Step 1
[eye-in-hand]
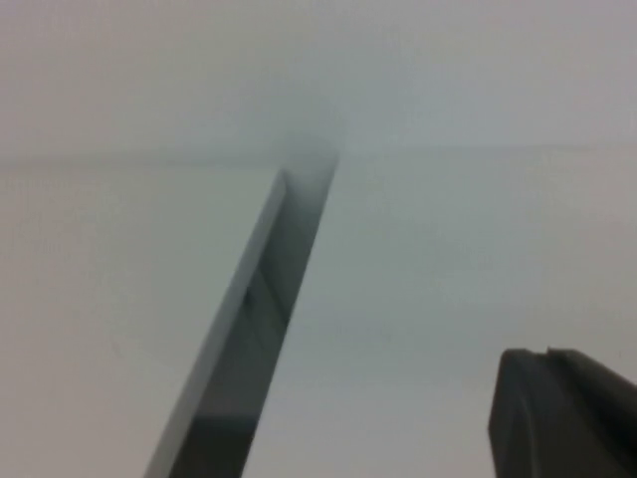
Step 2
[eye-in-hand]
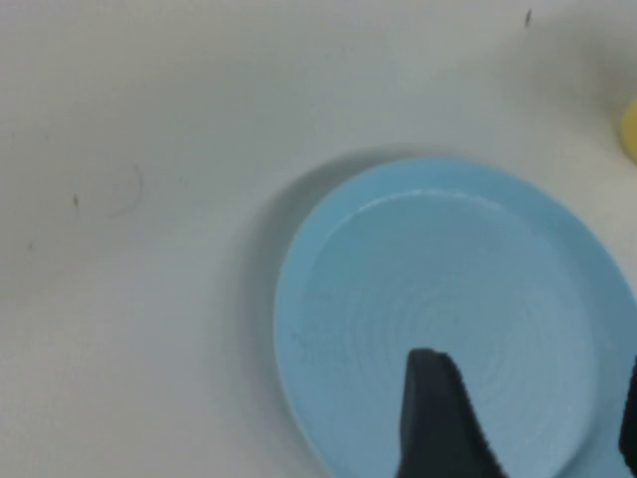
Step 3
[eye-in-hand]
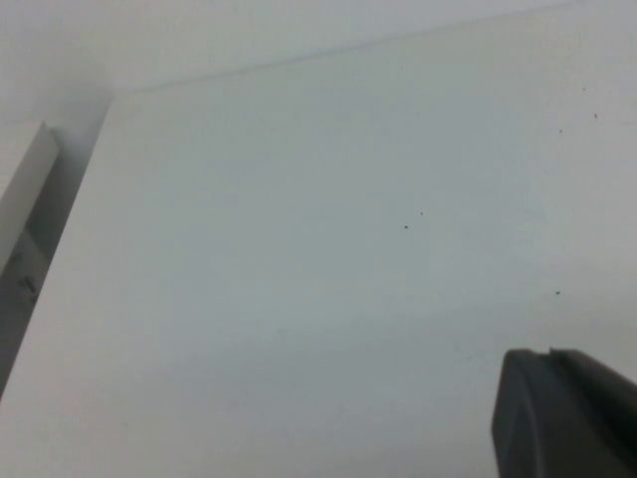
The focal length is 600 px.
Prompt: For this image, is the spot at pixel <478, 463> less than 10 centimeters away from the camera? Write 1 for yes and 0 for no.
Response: 0

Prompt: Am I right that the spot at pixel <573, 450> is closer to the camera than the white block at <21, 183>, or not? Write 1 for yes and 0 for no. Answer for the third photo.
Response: 1

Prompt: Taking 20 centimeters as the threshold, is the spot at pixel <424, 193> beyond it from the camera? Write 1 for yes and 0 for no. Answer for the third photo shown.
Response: 1

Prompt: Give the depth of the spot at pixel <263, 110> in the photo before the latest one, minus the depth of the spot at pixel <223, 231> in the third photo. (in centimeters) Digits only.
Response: -6.4

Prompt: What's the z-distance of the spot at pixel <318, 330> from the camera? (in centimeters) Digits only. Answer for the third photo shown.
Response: 30.0

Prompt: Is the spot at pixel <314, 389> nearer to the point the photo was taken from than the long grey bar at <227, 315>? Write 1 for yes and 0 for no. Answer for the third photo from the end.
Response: 1

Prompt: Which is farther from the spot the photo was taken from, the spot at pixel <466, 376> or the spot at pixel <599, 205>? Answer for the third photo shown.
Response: spot at pixel <599, 205>

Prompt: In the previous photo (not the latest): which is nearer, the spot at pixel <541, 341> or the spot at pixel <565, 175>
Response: spot at pixel <541, 341>

